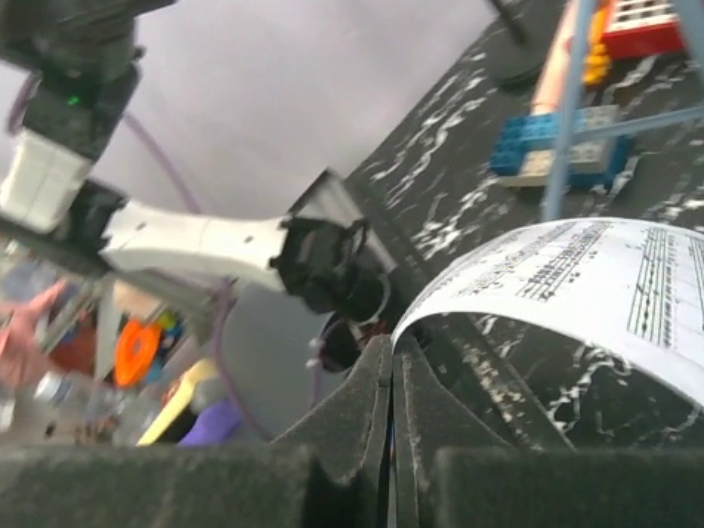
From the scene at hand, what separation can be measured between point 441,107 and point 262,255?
1.158 feet

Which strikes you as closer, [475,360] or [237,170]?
[475,360]

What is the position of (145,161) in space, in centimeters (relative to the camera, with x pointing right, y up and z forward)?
(-28.8, 14.3, 83.9)

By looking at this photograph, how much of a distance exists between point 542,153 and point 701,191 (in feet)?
0.544

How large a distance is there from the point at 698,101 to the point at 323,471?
586 mm

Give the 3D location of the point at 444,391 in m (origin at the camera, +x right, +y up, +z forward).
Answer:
(0.016, -0.022, 0.099)

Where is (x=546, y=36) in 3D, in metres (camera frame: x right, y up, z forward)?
(0.233, 0.273, 0.679)

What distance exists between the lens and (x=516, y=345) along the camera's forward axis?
20.61 inches

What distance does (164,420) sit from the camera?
0.844 meters

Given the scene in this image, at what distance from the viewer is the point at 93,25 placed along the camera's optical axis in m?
0.306

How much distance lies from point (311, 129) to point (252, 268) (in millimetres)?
347

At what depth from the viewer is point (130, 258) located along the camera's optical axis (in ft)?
2.075

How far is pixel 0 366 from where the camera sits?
4.423ft

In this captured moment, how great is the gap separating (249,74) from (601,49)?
46.1 cm

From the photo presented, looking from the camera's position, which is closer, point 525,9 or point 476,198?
point 476,198

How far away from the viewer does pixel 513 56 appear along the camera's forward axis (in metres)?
0.705

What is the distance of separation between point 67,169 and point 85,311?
0.975 metres

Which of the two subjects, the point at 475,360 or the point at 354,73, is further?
the point at 354,73

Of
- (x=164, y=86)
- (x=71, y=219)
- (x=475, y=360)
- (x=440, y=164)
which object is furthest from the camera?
(x=164, y=86)

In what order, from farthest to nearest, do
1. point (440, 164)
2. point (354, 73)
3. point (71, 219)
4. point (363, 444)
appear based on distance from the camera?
1. point (354, 73)
2. point (440, 164)
3. point (71, 219)
4. point (363, 444)

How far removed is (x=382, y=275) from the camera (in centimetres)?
67.8

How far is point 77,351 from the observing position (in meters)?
1.411

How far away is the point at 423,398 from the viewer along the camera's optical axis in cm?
9.7
